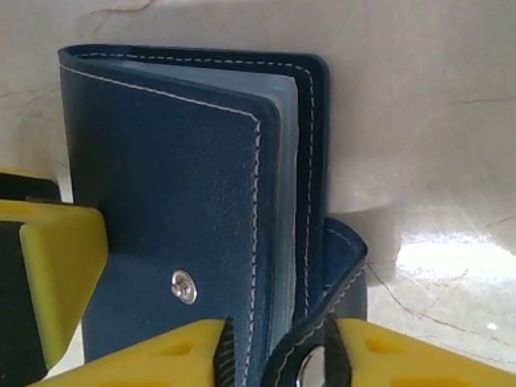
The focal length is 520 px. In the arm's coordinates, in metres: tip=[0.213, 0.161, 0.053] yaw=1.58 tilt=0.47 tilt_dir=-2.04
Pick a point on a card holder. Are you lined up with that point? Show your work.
Card holder: at (198, 146)
Spot straight below the gripper: (343, 257)
Gap right in the picture ≈ -0.027 m
Gap up in the picture ≈ 0.030 m
Picture right, in the arm's axes = (cos(yaw), sin(yaw)) = (cos(1.58), sin(1.58)) = (-0.009, 1.000)
Picture up, in the arm's axes = (-sin(yaw), cos(yaw)) = (-1.000, -0.009)
Move = gap right * picture right + gap up * picture up = -0.027 * (-0.009, 1.000) + 0.030 * (-1.000, -0.009) = (-0.030, -0.027) m
Target = tip + move = (0.213, 0.161) + (-0.030, -0.027) = (0.183, 0.134) m
Distance to move = sqrt((-0.030)^2 + (-0.027)^2) = 0.040 m
Lined up (within 0.02 m)? 0.040 >= 0.02, so no
